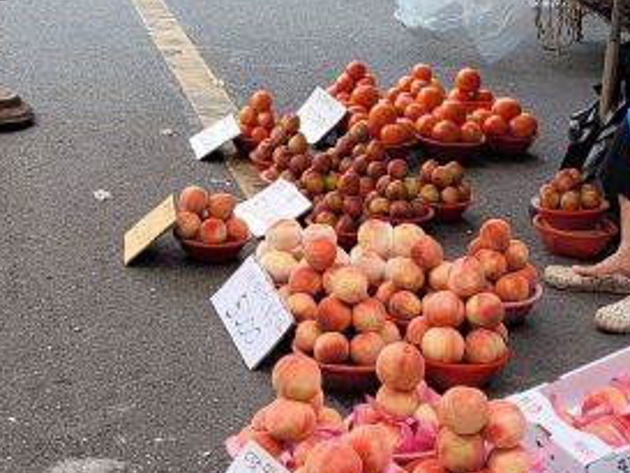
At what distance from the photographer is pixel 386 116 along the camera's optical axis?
6057mm

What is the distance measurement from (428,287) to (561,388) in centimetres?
72

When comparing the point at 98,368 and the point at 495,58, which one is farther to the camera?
the point at 495,58

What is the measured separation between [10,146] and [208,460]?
2727 mm

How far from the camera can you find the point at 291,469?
10.9 ft

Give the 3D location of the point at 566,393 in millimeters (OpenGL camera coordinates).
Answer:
(625, -389, -3687)

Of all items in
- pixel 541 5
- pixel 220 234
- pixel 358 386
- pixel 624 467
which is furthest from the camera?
pixel 541 5

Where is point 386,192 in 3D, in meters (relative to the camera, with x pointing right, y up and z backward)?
(0.25, 0.15, -5.13)

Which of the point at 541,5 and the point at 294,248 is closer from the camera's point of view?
the point at 294,248

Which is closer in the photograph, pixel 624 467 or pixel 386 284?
pixel 624 467

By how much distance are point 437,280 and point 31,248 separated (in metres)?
1.48

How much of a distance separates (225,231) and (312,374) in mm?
1474

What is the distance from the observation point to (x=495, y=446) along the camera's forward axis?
333cm

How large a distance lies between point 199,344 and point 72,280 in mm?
615

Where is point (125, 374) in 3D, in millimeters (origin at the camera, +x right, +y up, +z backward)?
(-515, -376, -4072)

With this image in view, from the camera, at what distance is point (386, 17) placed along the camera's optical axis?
9131 mm

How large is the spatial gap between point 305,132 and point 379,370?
92.8 inches

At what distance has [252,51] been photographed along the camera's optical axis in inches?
311

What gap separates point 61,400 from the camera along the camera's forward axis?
389 centimetres

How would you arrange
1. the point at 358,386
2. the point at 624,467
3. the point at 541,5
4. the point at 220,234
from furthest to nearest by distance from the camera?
1. the point at 541,5
2. the point at 220,234
3. the point at 358,386
4. the point at 624,467

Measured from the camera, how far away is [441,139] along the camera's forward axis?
609 cm

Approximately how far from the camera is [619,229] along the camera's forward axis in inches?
206

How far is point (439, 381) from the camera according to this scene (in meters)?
4.01
